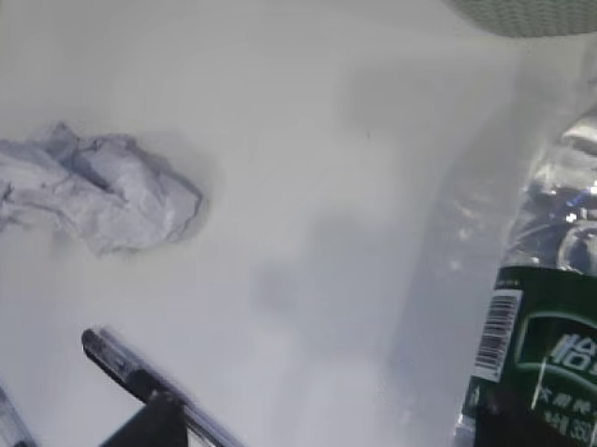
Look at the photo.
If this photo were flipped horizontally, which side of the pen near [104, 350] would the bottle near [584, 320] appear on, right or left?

Left

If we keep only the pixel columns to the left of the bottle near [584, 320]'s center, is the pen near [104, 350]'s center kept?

Yes

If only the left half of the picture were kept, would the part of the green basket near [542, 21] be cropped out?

Yes

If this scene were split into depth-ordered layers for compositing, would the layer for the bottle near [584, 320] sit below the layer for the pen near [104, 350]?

No

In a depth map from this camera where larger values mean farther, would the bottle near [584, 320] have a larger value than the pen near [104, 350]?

No

